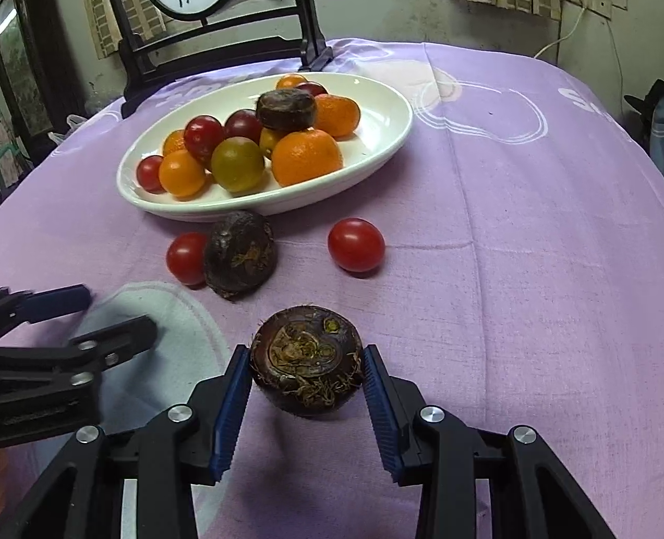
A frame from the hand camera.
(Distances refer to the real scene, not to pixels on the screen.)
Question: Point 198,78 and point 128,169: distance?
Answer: 34.2 cm.

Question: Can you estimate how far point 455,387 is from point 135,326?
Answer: 15.4 cm.

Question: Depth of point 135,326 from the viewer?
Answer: 13.6 cm.

